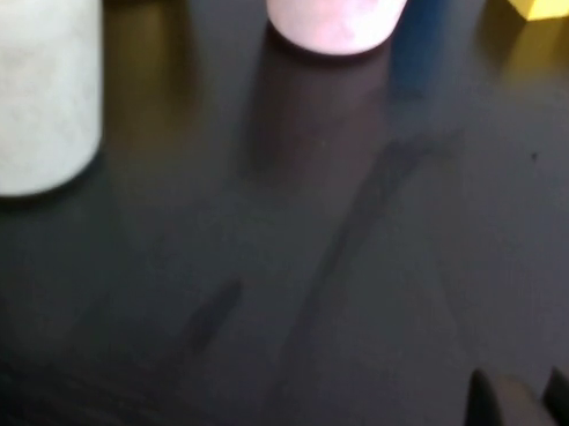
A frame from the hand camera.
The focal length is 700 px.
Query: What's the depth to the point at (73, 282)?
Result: 22.2 cm
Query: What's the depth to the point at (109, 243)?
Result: 23.3 cm
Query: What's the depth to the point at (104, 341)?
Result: 21.0 cm
